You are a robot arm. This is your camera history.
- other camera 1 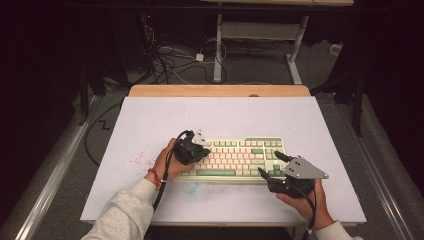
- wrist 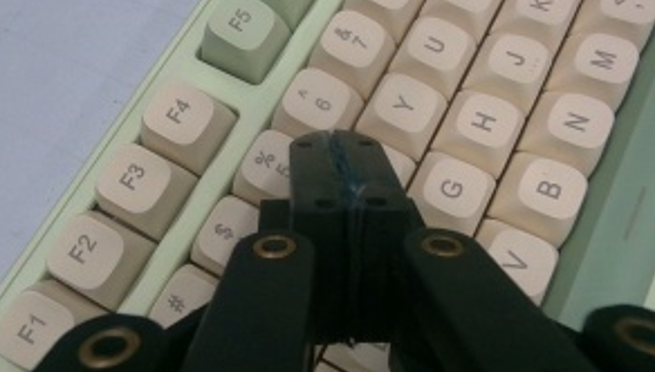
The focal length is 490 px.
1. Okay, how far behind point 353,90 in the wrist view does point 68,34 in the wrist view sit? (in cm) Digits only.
5.4
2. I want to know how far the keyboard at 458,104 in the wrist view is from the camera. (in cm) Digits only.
12.1
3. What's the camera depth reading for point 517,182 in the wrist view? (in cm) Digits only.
11.3
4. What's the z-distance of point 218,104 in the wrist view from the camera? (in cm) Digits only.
11.7
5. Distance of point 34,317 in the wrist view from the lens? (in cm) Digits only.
9.8
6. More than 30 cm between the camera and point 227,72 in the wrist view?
No.
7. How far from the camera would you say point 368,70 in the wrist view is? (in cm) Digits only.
12.1
